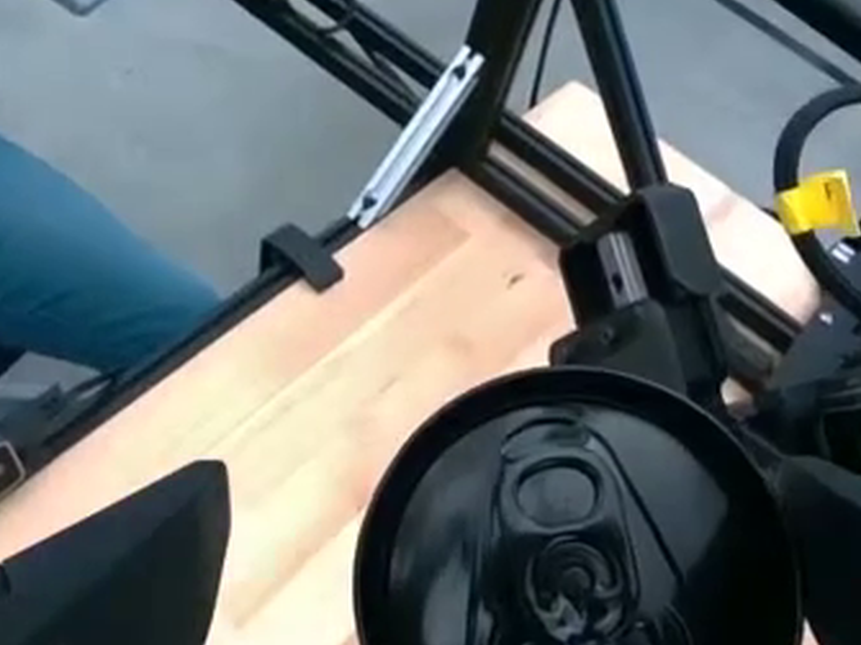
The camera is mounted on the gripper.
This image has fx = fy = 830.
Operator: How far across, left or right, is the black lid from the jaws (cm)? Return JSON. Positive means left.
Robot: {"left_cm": -0.7}
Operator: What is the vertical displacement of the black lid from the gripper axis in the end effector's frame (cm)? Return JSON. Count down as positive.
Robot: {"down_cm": 0.7}
